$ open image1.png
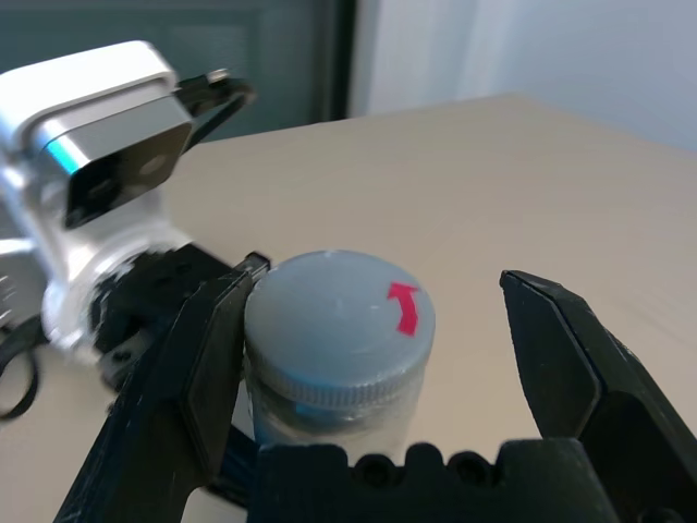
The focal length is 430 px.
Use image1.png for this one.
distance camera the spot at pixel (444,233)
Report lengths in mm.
552 mm

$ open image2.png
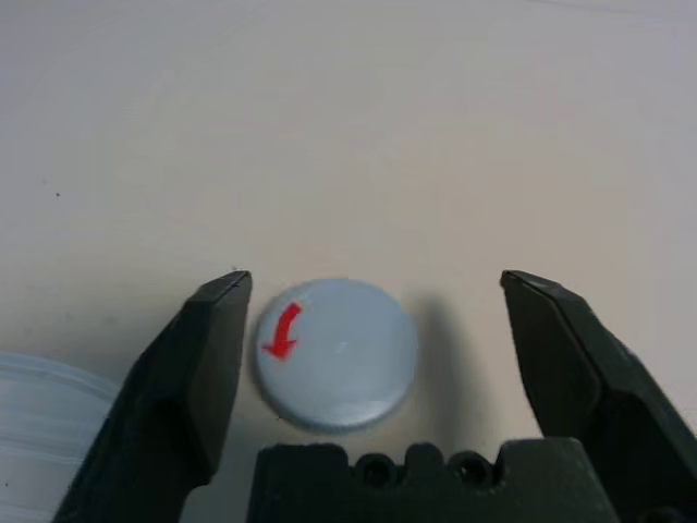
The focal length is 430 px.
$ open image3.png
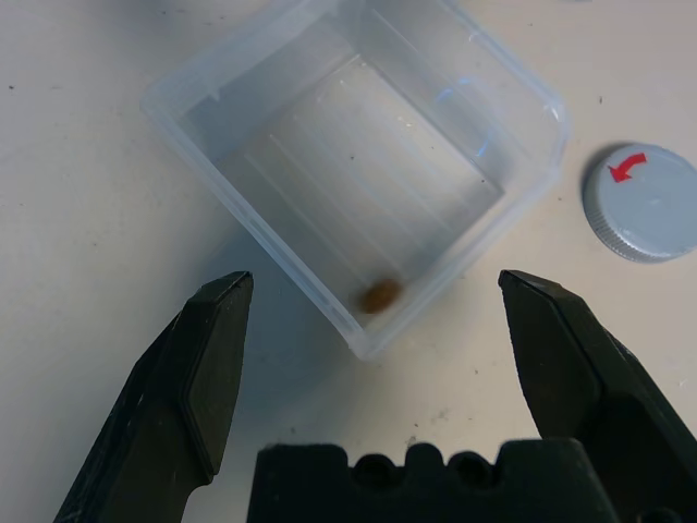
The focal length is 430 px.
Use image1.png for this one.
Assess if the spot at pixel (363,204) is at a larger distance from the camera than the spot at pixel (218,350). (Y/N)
Y

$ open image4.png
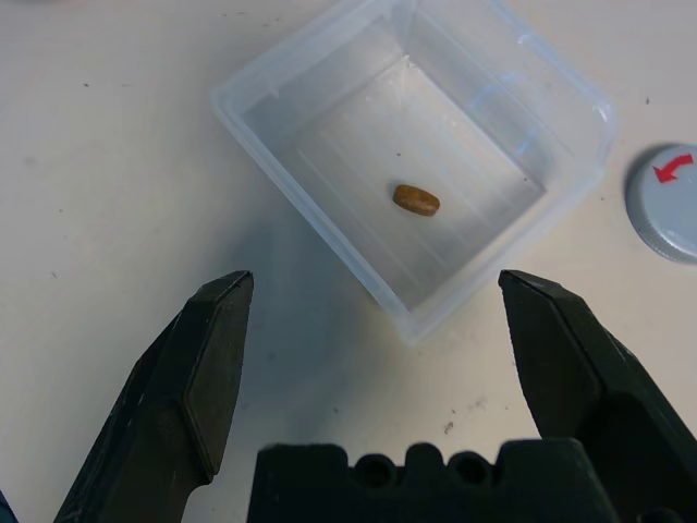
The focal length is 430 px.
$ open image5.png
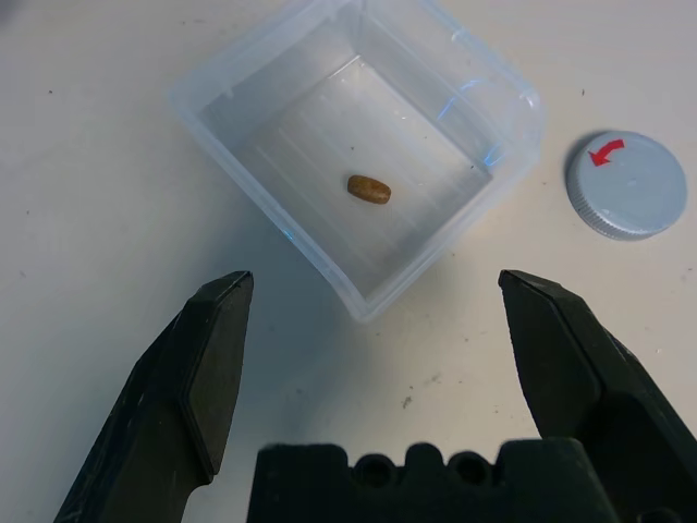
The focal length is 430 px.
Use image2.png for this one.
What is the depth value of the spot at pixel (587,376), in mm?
79 mm

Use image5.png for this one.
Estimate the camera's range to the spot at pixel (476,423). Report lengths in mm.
169 mm

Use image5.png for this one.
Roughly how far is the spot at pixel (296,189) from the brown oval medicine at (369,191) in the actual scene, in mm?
34 mm

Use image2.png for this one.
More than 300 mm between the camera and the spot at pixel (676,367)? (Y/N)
N

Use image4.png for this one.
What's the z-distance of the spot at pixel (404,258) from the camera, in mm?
175 mm

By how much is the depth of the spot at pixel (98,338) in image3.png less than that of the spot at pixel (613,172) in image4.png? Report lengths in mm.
29 mm

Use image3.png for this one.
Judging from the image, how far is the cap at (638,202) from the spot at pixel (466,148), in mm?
72 mm

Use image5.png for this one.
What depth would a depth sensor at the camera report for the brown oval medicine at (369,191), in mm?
180 mm

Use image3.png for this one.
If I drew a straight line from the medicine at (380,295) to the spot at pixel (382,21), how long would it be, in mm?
125 mm

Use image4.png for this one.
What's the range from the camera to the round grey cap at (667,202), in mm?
173 mm

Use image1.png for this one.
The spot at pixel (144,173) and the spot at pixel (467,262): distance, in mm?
414 mm

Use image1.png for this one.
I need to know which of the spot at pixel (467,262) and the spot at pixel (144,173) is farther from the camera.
the spot at pixel (467,262)

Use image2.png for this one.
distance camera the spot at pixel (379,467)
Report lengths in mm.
63 mm

